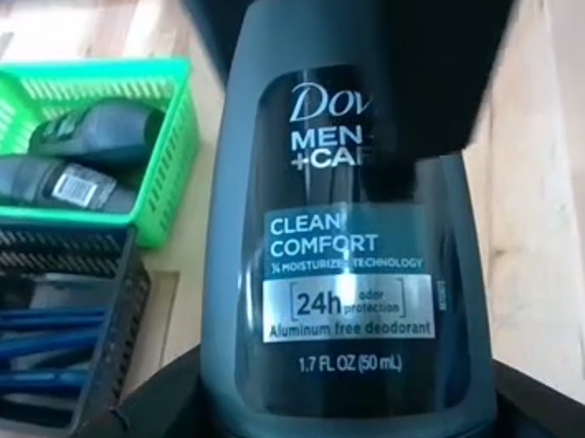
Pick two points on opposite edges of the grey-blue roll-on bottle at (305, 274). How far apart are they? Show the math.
True size ≈ 4.1 cm
Edges: (207, 274), (481, 274)
Size in the image = 481 - 207 = 274 px
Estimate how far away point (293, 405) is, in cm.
7.1
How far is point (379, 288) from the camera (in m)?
0.07
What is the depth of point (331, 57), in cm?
7.9
